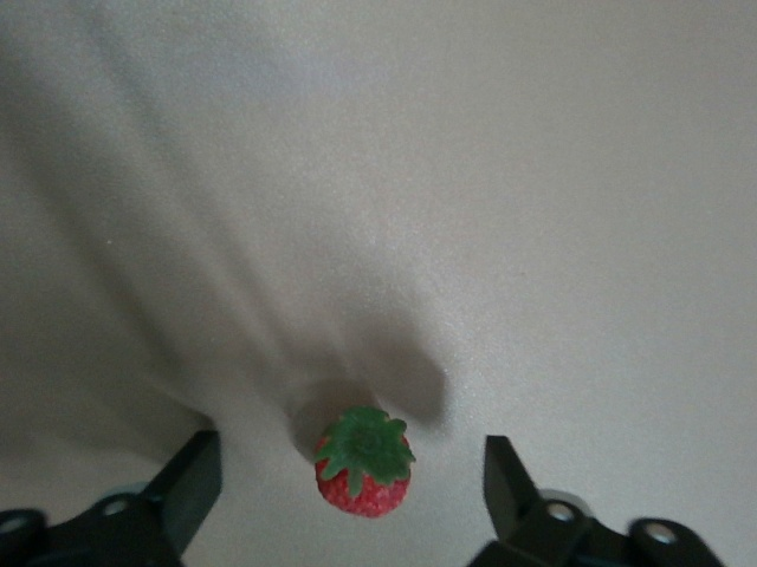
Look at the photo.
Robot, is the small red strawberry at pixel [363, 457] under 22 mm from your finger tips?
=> no
